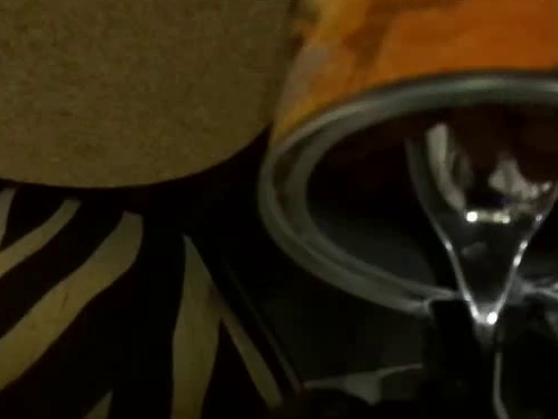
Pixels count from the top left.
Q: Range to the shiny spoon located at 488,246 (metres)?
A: The camera sees the shiny spoon located at 488,246 at a depth of 0.146 m.
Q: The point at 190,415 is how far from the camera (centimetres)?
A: The estimated depth of the point at 190,415 from the camera is 23.6 cm.
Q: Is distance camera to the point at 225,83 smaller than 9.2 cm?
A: no
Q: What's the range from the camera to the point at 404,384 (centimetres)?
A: Relative to the camera, the point at 404,384 sits at a depth of 40.7 cm.
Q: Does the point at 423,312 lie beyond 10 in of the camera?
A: no
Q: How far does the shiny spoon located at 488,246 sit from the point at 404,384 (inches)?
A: The Euclidean distance from the point at 404,384 to the shiny spoon located at 488,246 measures 10.8 in.
